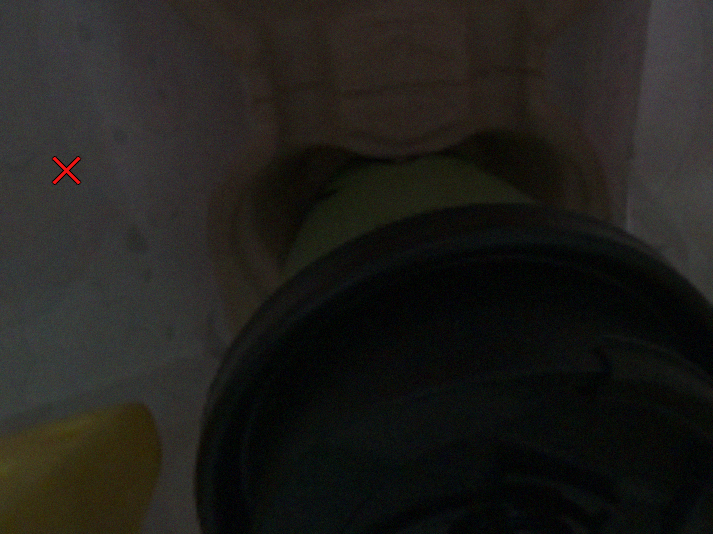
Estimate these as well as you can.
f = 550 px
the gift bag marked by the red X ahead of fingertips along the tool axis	4 inches
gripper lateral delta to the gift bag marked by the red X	Left: 5 inches
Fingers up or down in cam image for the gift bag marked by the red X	Up
